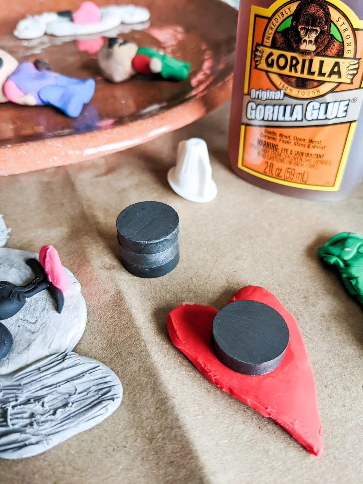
**How wide must the gripper open to fit around the blue clay piece seen at (68,94) (inches)?**
0.6 in

**What size is the white clay piece seen at (78,29) along its longest edge (inches)?**
2.3 in

**Longest visible extent of the white nozzle cone (inches)?**
0.8 in

